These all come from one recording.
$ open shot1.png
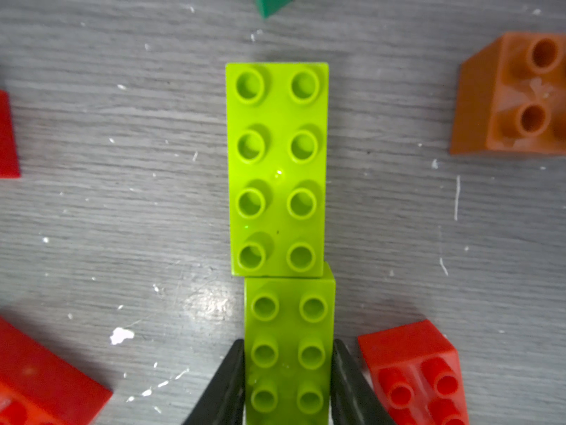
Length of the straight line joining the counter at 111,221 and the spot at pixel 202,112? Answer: 5.7 cm
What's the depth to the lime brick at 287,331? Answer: 7.9 cm
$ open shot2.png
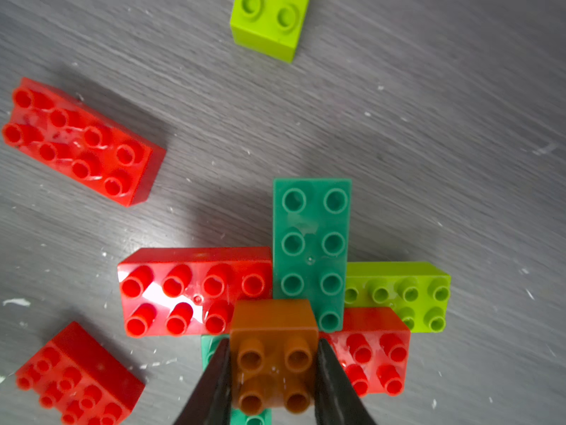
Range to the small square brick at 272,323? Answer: 8.5 cm
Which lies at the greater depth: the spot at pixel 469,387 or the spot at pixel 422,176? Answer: The spot at pixel 469,387
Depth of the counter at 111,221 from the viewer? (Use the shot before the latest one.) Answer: 10.2 cm
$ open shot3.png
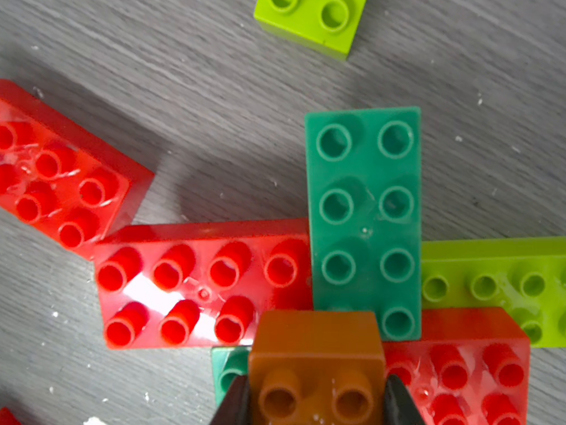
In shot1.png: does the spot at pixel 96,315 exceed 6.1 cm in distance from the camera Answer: Yes
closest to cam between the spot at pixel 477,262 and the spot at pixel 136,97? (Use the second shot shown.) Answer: The spot at pixel 136,97
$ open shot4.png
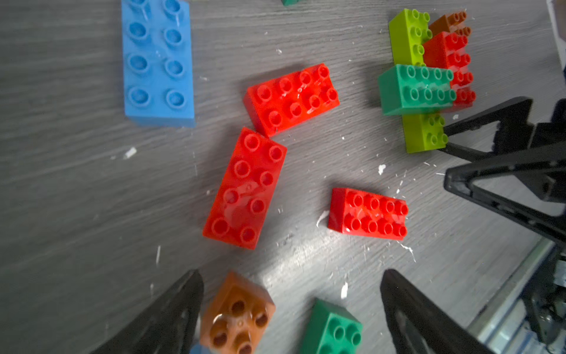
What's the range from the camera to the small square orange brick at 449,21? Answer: 21.6 cm
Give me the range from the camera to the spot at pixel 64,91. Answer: 10.3 cm
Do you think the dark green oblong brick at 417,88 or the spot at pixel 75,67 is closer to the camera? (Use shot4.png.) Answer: The spot at pixel 75,67
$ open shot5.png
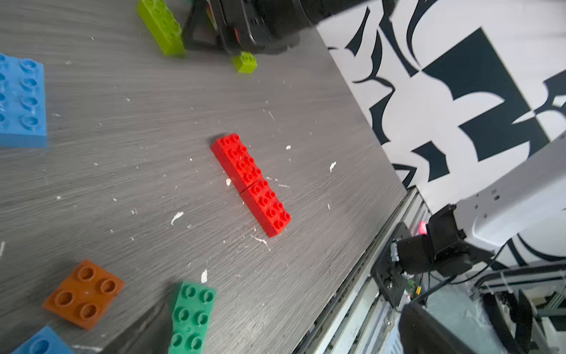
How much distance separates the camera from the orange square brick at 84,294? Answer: 15.7 cm
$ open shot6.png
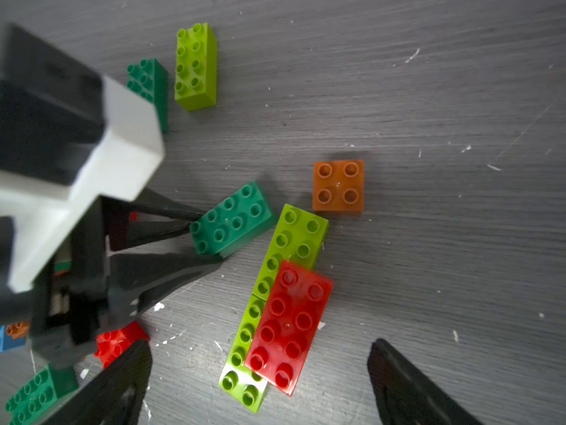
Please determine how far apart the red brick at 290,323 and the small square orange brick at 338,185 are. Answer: 8.5 cm
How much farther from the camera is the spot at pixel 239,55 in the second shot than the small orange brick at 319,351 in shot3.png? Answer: 4.2 cm
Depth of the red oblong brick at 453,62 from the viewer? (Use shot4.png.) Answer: 18.0 cm
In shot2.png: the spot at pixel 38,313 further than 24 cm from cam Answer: No
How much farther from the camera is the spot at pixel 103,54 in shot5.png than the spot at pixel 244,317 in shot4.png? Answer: 14.6 cm
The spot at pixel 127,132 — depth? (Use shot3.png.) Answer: 14.8 cm
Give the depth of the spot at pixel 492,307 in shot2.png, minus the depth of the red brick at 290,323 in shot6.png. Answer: 2.9 cm
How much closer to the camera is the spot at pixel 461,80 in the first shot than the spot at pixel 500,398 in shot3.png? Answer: 2.7 cm
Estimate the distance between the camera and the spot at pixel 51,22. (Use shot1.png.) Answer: 9.3 cm
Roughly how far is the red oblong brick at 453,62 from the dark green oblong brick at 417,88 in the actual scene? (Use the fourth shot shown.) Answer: 5.8 cm
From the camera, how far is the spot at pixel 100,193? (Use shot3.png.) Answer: 13.5 cm
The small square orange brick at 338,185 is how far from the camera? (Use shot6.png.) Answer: 16.1 cm
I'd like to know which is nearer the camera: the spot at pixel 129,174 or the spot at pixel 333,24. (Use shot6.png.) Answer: The spot at pixel 129,174
